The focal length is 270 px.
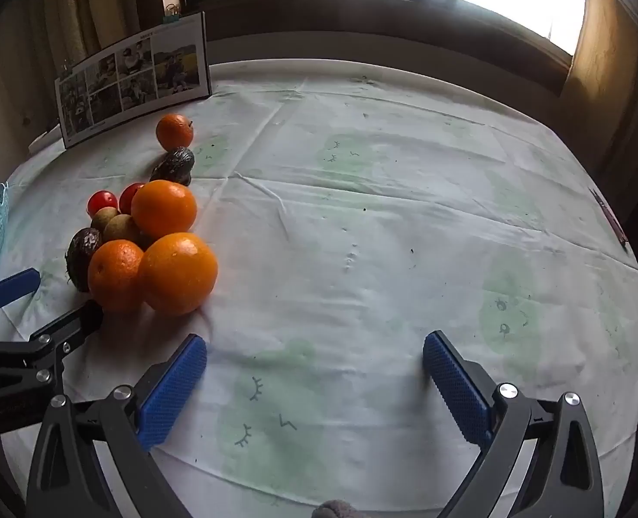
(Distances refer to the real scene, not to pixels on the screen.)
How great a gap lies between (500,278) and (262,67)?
0.42 meters

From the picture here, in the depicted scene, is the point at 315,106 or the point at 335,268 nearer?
the point at 335,268

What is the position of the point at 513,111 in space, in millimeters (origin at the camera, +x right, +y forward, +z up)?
(315, 293, 237)

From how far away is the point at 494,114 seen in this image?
27.2 cm

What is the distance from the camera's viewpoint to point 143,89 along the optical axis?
270 mm

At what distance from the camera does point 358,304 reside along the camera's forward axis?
0.415 ft

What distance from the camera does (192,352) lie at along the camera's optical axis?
0.10m

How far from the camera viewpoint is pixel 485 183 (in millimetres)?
182

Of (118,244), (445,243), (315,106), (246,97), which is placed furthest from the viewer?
(246,97)

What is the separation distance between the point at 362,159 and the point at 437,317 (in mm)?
132

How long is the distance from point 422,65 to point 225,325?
700 millimetres

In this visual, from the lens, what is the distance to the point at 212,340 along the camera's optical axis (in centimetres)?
11.7

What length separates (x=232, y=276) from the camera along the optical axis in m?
0.14

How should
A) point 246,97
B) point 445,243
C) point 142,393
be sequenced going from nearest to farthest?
point 142,393
point 445,243
point 246,97

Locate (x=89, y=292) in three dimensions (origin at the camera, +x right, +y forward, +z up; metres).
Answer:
(-0.143, 0.119, -0.021)

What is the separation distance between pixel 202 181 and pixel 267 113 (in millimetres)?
118

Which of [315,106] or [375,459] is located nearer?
[375,459]

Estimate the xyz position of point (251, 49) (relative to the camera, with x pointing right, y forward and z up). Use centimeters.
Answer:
(-17.6, 52.9, 55.8)

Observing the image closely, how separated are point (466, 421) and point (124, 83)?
0.51 metres

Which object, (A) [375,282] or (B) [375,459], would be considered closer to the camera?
(B) [375,459]

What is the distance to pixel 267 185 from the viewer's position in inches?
7.05

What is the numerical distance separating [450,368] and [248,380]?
3.31 inches

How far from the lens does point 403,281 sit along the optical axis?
0.13 m
